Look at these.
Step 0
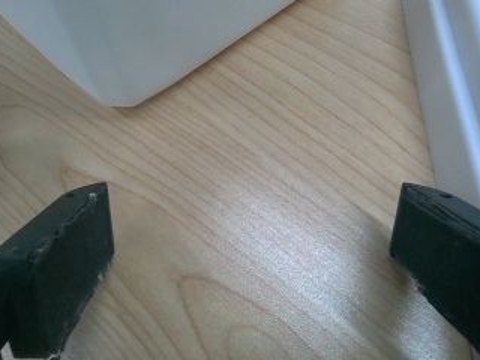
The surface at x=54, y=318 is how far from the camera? It's about 6.0 cm away.
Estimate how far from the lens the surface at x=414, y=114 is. 12.9 cm or so.
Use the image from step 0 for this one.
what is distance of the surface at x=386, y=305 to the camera About 9.5 cm.
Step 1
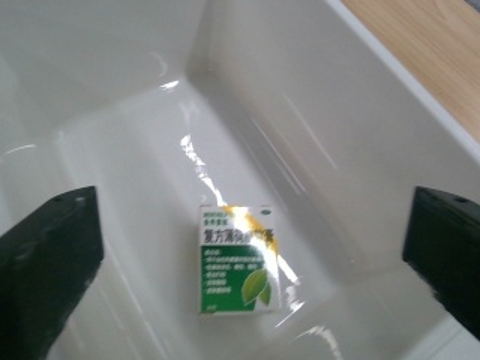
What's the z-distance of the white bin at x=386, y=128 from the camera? Close to 19.9 cm.
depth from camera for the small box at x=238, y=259 That's 20.5 cm.
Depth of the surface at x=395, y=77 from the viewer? That's 18.2 cm.
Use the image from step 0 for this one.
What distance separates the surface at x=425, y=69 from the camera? 13.1 cm.
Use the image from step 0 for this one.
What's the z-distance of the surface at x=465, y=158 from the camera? It's roughly 10.4 cm from the lens.
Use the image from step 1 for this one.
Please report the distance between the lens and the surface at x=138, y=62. About 25.1 cm from the camera.
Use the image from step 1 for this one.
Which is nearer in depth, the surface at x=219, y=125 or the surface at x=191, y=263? The surface at x=191, y=263, by the look of it.
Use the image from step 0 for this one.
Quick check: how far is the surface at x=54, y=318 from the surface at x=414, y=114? Looks like 13.4 cm.
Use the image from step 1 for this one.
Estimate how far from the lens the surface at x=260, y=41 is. Close to 24.7 cm.
